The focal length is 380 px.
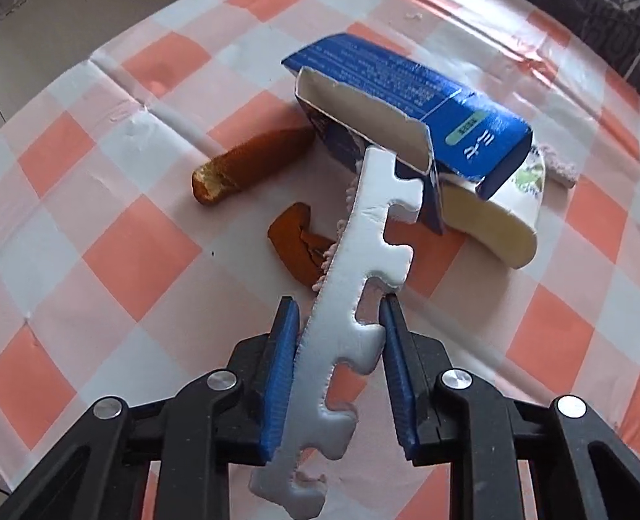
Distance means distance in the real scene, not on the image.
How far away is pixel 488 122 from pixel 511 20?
0.252 m

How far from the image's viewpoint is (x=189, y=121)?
232 mm

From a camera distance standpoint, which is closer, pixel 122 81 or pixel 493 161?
pixel 493 161

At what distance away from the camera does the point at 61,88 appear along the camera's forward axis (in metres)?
0.234

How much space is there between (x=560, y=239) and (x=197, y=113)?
263mm

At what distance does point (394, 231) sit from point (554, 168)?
0.134 meters

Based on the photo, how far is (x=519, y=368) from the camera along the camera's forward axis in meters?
0.193

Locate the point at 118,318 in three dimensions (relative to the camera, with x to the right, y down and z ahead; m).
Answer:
(-0.110, 0.034, 0.186)

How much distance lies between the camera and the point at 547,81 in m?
0.265

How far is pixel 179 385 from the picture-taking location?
178 millimetres

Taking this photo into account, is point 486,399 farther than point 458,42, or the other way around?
point 458,42

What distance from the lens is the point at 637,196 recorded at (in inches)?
9.35

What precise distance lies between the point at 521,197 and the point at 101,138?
27.0cm

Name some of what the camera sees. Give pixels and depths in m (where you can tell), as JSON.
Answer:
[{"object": "checked tablecloth", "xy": [100, 252], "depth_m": 0.197}, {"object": "blue carton", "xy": [409, 104]}, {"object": "silver-grey notched foam strip", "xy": [347, 301], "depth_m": 0.112}]

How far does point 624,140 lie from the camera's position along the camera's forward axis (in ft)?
0.843

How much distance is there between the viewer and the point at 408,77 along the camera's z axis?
7.52 inches

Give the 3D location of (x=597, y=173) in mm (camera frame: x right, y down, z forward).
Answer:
(225, -64, 244)

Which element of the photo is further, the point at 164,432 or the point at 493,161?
the point at 493,161
